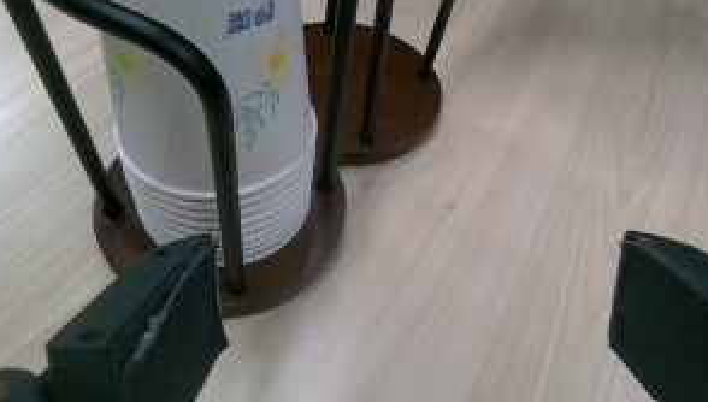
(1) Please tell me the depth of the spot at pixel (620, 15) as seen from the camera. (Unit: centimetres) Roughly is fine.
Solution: 39
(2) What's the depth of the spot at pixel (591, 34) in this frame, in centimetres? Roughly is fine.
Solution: 37
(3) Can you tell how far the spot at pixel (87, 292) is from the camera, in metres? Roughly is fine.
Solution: 0.21
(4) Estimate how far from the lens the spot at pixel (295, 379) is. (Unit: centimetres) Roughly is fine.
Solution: 20
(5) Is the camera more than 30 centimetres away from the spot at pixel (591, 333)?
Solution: No
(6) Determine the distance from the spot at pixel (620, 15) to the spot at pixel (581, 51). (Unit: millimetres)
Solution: 68
